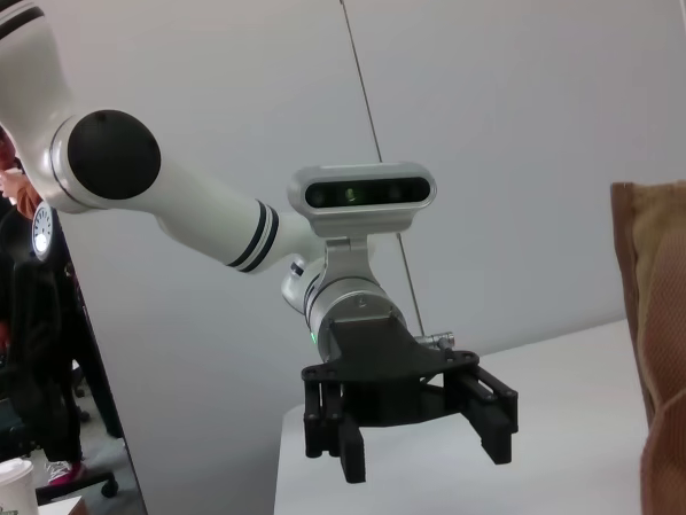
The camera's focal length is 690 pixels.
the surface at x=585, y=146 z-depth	86.3 cm
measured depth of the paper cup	86.2 cm
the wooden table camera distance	not in frame
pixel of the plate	no plate in view
